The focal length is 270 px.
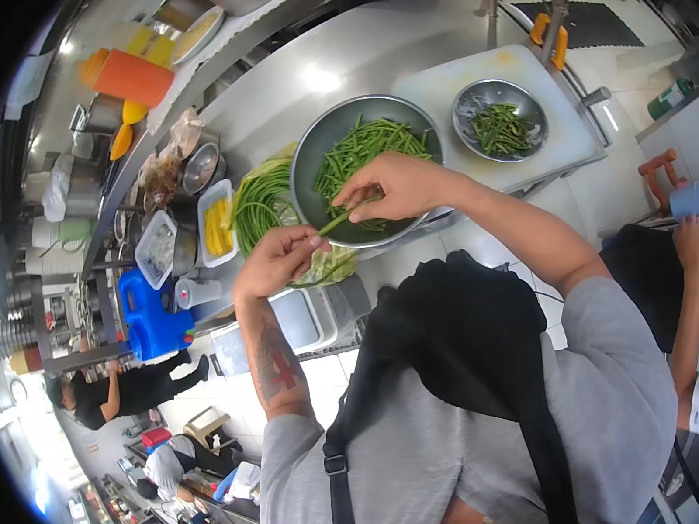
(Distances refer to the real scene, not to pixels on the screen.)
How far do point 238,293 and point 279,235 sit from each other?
0.309 ft

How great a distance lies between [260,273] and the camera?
32.4cm

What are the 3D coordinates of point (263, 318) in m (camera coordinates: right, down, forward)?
(-0.125, 0.079, 0.367)

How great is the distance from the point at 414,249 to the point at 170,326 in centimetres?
112.1

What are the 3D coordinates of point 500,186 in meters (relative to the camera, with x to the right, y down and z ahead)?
(0.321, -0.168, 0.495)

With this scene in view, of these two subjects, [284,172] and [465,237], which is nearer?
[284,172]

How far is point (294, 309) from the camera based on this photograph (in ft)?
3.07

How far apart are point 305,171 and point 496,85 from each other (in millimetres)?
444

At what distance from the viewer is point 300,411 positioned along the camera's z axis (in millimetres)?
402

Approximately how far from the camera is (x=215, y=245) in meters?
0.70

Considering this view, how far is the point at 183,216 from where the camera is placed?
74.9cm

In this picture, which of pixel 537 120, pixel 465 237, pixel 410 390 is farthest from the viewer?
pixel 465 237

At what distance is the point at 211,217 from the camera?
2.266ft

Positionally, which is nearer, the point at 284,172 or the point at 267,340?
the point at 267,340

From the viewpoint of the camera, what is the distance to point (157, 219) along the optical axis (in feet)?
2.17

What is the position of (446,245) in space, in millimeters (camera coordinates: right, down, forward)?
(494, -85, 1309)

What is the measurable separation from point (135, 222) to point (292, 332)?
0.86 metres

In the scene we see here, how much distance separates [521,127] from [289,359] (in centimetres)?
61.2

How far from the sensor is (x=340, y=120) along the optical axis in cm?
53.2

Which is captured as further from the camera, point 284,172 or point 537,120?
point 284,172

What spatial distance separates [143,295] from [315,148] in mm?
728

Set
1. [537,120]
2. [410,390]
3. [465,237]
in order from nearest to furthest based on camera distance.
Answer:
[410,390], [537,120], [465,237]

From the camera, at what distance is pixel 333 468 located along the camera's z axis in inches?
7.54
